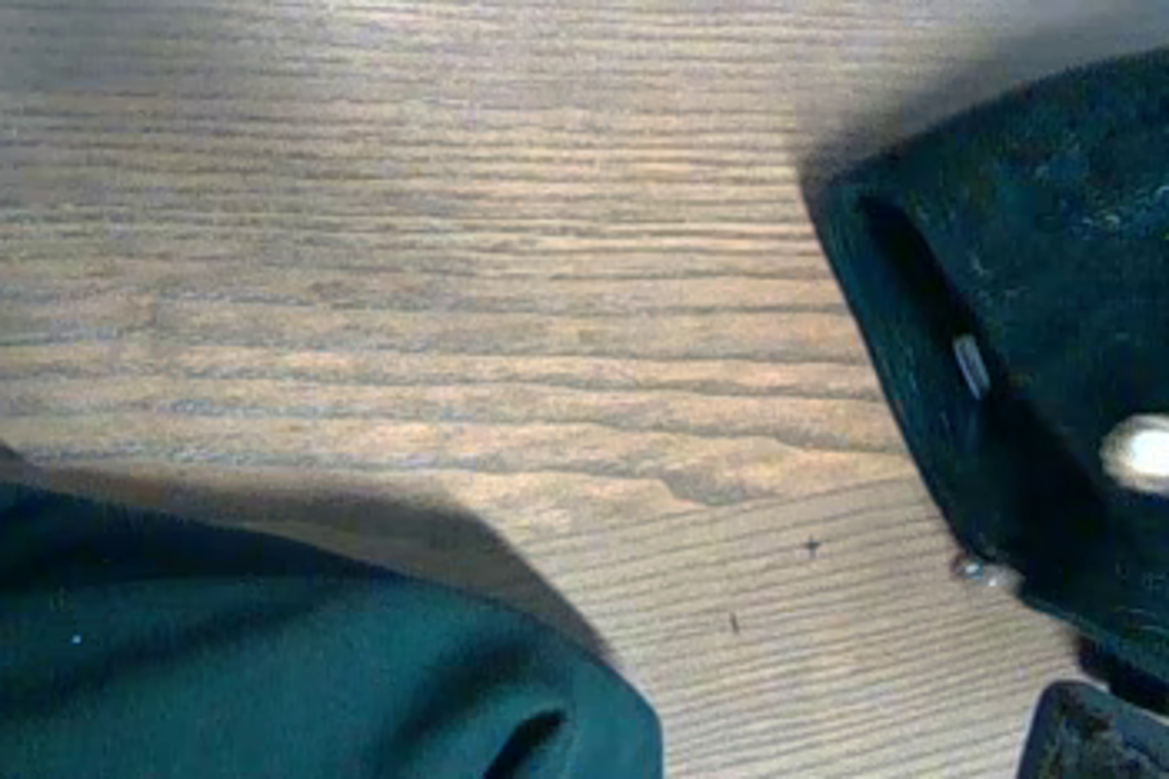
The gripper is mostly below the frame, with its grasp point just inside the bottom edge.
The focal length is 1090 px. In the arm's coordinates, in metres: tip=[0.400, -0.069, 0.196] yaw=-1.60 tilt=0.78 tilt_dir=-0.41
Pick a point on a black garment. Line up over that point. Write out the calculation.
Black garment: pixel (331, 770)
Where the gripper would land: (238, 686)
Offset right in the image: about 0.022 m
Offset up in the image: about -0.018 m
Image right, in the arm's axes = (cos(yaw), sin(yaw)) = (cos(-1.60), sin(-1.60)) = (-0.029, -1.000)
Image up, in the arm's axes = (-sin(yaw), cos(yaw)) = (1.000, -0.029)
Move = offset right * image right + offset up * image up = 0.022 * (-0.029, -1.000) + (-0.018) * (1.000, -0.029) = (-0.019, -0.021) m
New position = tip + move = (0.400, -0.069) + (-0.019, -0.021) = (0.381, -0.090) m
Distance to move = sqrt((-0.019)^2 + (-0.021)^2) = 0.028 m
Lined up already (within 0.02 m)? 0.028 >= 0.02, so no
